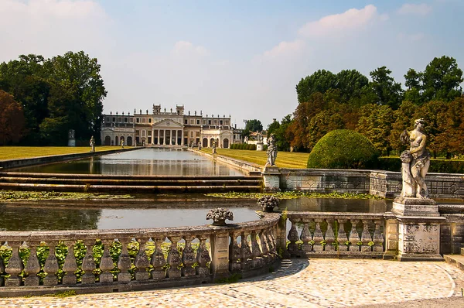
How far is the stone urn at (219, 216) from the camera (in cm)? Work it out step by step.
Opposite edges: (205, 217), (233, 216)
Real size ~ 40.3 cm
Size in the image = sqrt((233 - 205)**2 + (217 - 216)**2) = 28 px
Focal length ~ 450 px
Depth = focal length * real size / size in the image = 450 * 40.3 / 28 = 647.7 cm
